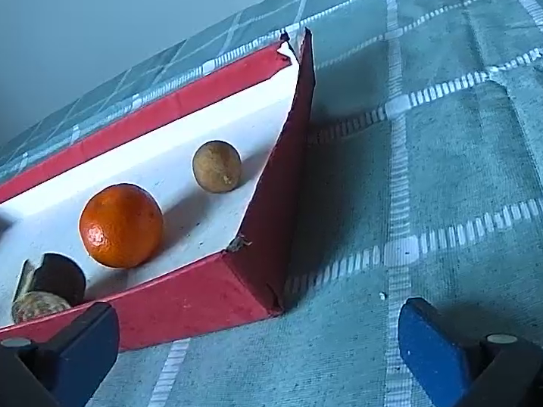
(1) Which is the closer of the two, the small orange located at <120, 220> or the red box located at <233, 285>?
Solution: It looks like the red box is nearer.
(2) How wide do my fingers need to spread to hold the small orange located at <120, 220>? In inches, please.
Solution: Around 1.7 in across.
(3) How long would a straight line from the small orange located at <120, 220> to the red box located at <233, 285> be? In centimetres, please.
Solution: That's roughly 10.1 cm.
